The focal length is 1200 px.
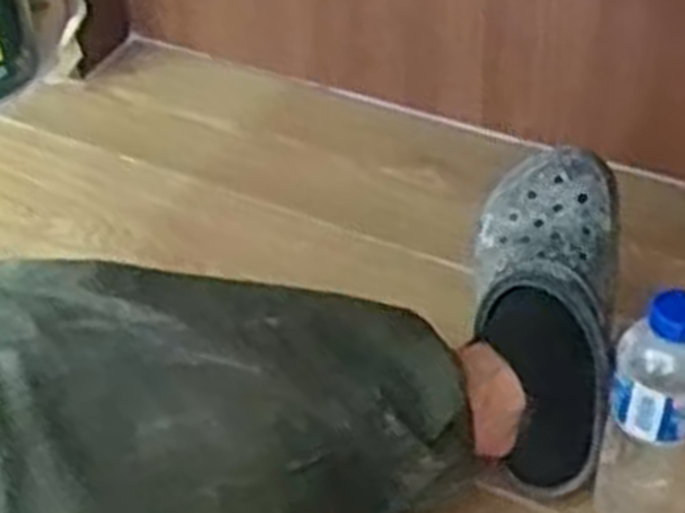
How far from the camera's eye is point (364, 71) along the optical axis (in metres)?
1.182

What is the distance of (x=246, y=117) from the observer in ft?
3.789

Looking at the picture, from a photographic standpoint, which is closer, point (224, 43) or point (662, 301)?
point (662, 301)

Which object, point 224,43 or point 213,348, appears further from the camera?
point 224,43

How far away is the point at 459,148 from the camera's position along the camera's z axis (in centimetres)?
113.2

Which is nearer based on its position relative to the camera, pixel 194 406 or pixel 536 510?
pixel 194 406

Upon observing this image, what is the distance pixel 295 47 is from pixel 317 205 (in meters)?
0.194

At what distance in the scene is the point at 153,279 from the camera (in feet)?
2.164

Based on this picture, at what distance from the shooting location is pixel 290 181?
1.111 m

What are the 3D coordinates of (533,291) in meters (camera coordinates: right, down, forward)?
(0.133, 0.025, 0.848)

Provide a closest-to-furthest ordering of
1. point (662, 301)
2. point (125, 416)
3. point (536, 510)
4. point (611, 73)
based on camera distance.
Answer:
point (125, 416)
point (662, 301)
point (536, 510)
point (611, 73)

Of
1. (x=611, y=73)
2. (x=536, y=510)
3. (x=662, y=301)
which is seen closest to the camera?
(x=662, y=301)

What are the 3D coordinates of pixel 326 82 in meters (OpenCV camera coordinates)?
(-0.016, -0.175, 1.199)

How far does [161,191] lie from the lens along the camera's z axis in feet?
3.679

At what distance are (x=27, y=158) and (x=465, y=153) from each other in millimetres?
427

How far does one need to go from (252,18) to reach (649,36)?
1.274ft

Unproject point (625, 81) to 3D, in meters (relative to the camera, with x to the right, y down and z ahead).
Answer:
(0.251, -0.156, 1.068)

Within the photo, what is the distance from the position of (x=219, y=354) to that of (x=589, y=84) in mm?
573

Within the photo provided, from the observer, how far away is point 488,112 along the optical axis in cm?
115.6

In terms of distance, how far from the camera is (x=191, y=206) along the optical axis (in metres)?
1.108

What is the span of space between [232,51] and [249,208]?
0.207m

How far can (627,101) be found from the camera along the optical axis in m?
1.083

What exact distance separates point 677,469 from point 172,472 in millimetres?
351
